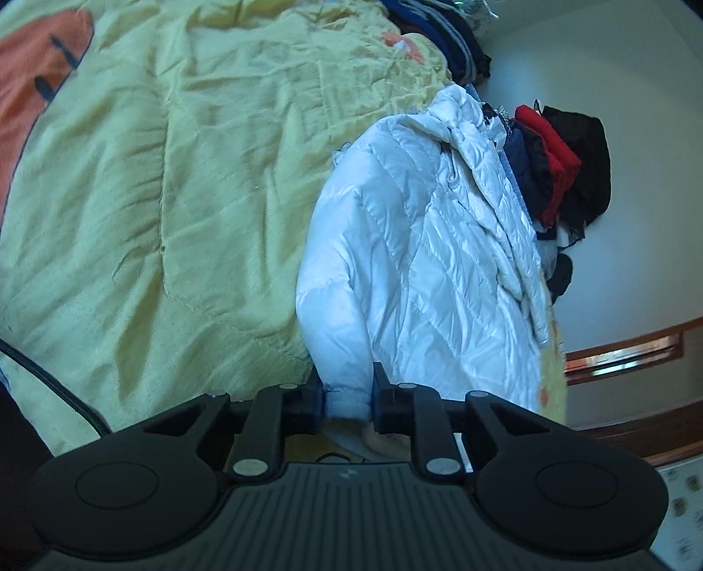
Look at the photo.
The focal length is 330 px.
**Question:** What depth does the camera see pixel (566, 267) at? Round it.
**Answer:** 184 centimetres

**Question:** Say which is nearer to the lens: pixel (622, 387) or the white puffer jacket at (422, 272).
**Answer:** The white puffer jacket at (422, 272)

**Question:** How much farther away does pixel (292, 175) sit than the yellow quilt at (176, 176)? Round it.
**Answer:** 5 centimetres

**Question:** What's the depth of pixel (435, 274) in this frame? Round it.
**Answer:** 24 centimetres

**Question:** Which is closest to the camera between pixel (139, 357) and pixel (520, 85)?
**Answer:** Pixel (139, 357)

